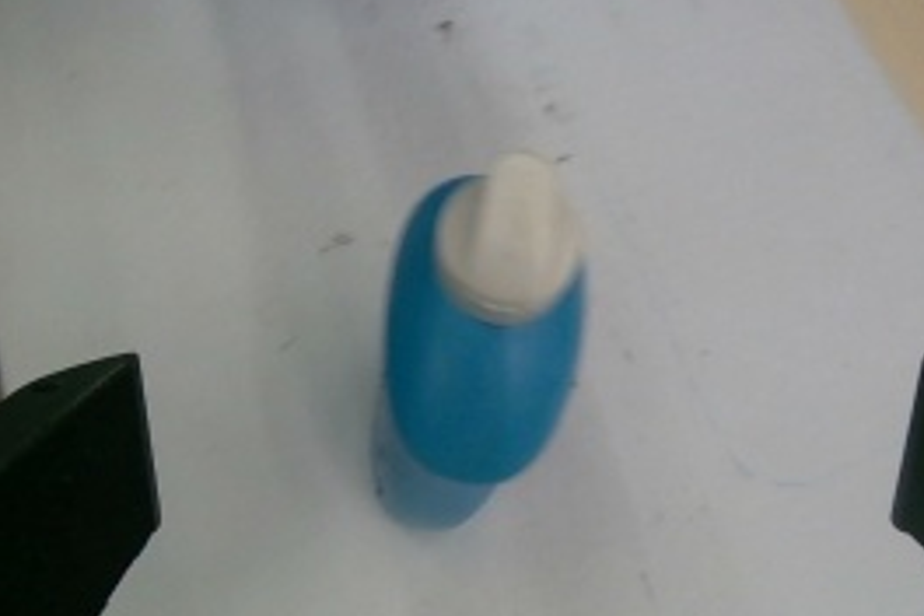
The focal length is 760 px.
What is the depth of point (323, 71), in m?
0.404
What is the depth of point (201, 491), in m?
0.326
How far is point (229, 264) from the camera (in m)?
0.362
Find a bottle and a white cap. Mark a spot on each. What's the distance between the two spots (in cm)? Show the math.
Bottle: pixel (484, 330), depth ≈ 18.1 cm
White cap: pixel (509, 239), depth ≈ 16.5 cm
Offset in the image plane ≈ 2.0 cm
Depth offset = 18.1 - 16.5 = 1.6 cm
Distance = √(offset in the image plane² + depth offset²) = √(2.0² + 1.6²) = 2.6 cm
